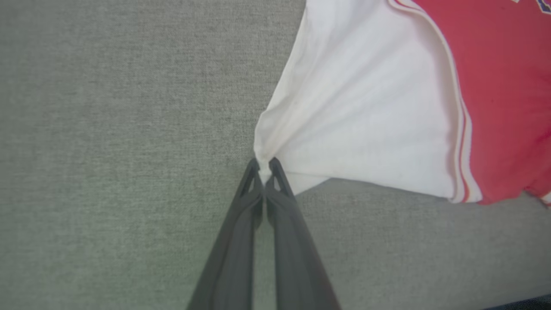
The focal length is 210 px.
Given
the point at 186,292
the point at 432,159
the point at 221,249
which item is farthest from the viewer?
the point at 432,159

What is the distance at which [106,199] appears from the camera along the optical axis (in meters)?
0.104

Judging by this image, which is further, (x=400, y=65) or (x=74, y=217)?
(x=400, y=65)

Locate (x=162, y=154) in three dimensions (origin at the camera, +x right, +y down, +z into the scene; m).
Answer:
(-0.059, 0.003, 0.109)

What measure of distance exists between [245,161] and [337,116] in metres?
0.057

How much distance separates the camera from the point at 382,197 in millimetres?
116

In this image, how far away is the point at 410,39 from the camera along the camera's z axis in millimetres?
132

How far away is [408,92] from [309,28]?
0.072 meters

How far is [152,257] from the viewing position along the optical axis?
10.1cm

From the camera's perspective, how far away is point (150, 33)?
0.410 ft

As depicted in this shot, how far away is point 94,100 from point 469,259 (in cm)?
23.0

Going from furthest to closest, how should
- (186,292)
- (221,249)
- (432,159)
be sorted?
1. (432,159)
2. (186,292)
3. (221,249)

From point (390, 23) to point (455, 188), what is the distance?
4.29 inches

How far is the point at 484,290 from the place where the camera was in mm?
112

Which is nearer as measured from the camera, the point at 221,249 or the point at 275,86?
the point at 221,249

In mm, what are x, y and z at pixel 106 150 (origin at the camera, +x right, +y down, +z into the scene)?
(-88, 1, 109)

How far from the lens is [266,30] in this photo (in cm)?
12.9

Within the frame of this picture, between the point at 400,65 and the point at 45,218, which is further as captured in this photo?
the point at 400,65

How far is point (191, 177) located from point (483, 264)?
0.562 ft

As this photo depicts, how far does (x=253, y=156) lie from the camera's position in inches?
4.39

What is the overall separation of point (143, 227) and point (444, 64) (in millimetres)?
200

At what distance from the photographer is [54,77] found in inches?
4.60

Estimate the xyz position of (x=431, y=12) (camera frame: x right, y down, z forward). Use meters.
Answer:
(0.106, -0.092, 0.137)
